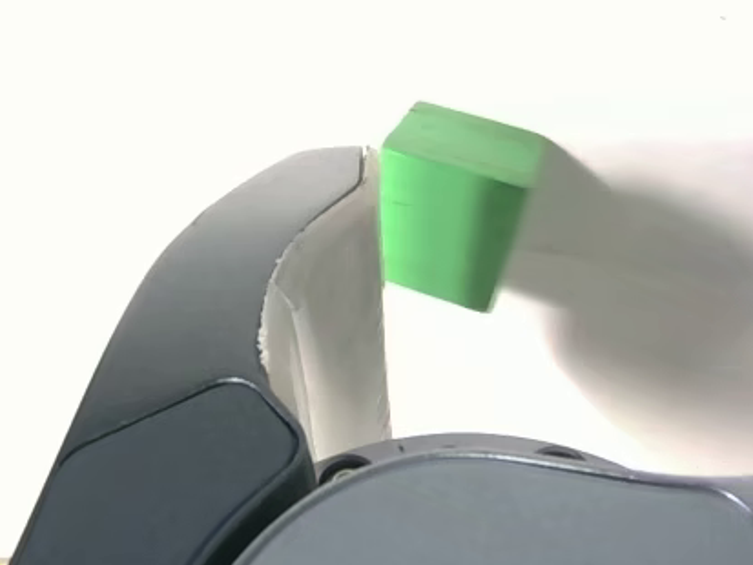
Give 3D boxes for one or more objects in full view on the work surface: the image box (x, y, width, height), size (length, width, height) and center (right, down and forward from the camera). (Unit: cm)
- green block: [381, 102, 164, 210], [4.1, 3.8, 3.5], [2.1, -2.4, 19.8] cm

